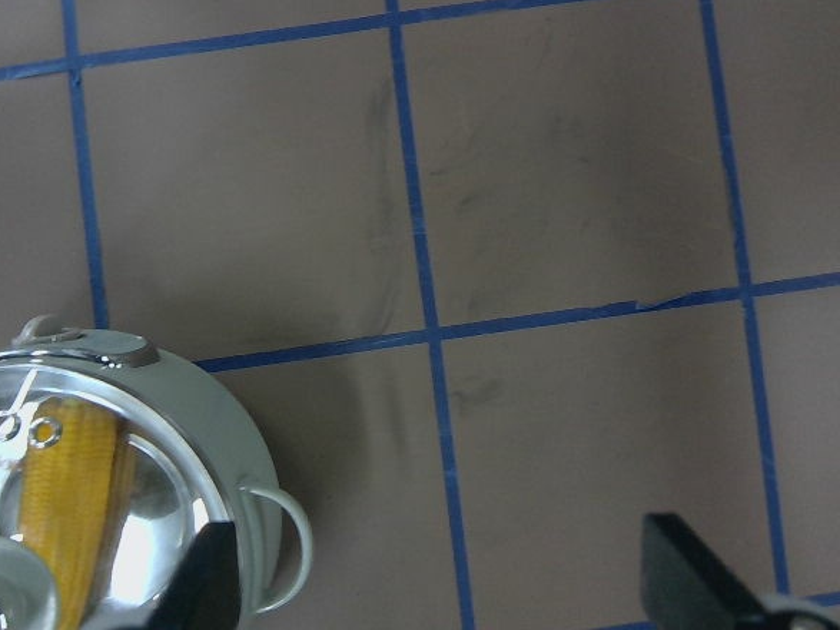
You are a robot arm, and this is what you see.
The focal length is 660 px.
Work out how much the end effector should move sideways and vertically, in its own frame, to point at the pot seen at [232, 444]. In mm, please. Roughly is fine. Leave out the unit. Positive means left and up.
104, -58
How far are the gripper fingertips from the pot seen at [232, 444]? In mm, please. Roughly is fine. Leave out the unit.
261
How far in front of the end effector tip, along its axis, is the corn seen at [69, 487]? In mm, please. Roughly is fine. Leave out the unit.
231
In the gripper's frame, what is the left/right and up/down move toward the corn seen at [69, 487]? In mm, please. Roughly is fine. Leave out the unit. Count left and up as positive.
202, -84
